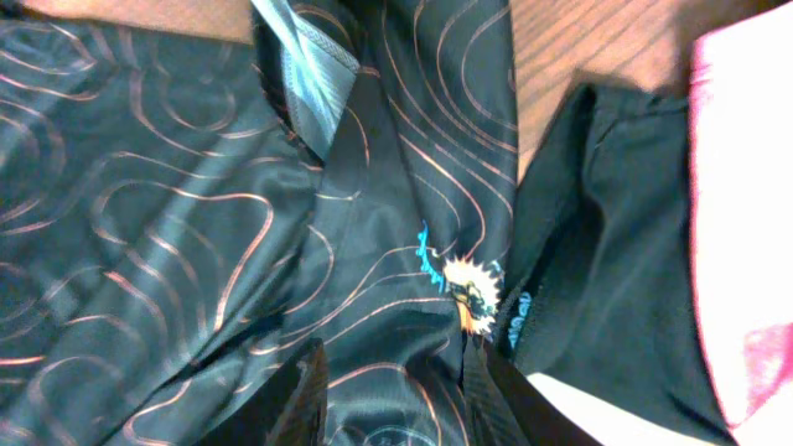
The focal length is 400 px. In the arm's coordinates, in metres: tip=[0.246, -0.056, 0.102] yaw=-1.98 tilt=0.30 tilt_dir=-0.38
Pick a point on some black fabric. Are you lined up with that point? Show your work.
Black fabric: at (599, 255)
Where the gripper would land: (396, 269)
Offset right in the picture ≈ 0.092 m
Offset up in the picture ≈ 0.008 m
Picture right, in the arm's axes = (cos(yaw), sin(yaw)) = (cos(-1.98), sin(-1.98)) = (-0.398, -0.917)
Picture up, in the arm's axes = (-sin(yaw), cos(yaw)) = (0.917, -0.398)
Move = offset right × picture right + offset up × picture up = 0.092 × (-0.398, -0.917) + 0.008 × (0.917, -0.398) = (-0.029, -0.088) m
New position = tip + move = (0.246, -0.056) + (-0.029, -0.088) = (0.217, -0.144) m
Distance to move = √((-0.029)² + (-0.088)²) = 0.093 m
Lined up (within 0.02 m)? 0.093 ≥ 0.02, so no
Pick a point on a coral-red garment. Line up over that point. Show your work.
Coral-red garment: at (741, 93)
Where the gripper would land: (396, 269)
Offset right in the picture ≈ 0.149 m
Offset up in the picture ≈ 0.080 m
Picture right, in the arm's axes = (cos(yaw), sin(yaw)) = (cos(-1.98), sin(-1.98)) = (-0.398, -0.917)
Picture up, in the arm's axes = (-sin(yaw), cos(yaw)) = (0.917, -0.398)
Move = offset right × picture right + offset up × picture up = 0.149 × (-0.398, -0.917) + 0.080 × (0.917, -0.398) = (0.014, -0.168) m
New position = tip + move = (0.246, -0.056) + (0.014, -0.168) = (0.260, -0.224) m
Distance to move = √(0.014² + (-0.168)²) = 0.169 m
Lined up before the move (within 0.02 m)? 0.169 ≥ 0.02, so no
